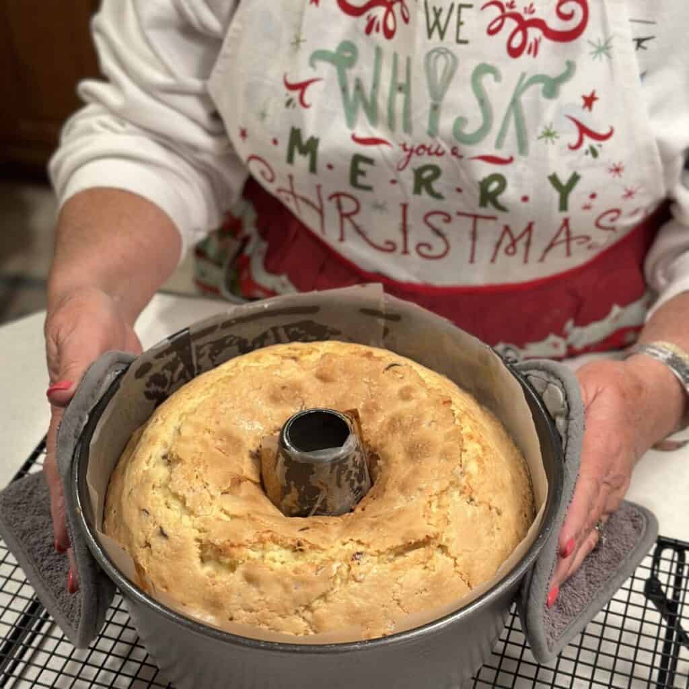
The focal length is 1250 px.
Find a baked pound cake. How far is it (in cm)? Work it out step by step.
Position in the image: (317, 558)
Edges: (107, 500), (531, 490)
Span in pixels = sqrt((531 - 107)^2 + (500 - 490)^2) = 424 px
True span ≈ 23.0 cm
Distance = focal length * true span / span in pixels = 1250 * 23.0 / 424 = 67.8 cm
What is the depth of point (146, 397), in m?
0.758
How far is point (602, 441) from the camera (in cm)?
78.5
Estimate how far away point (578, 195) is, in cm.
87.0
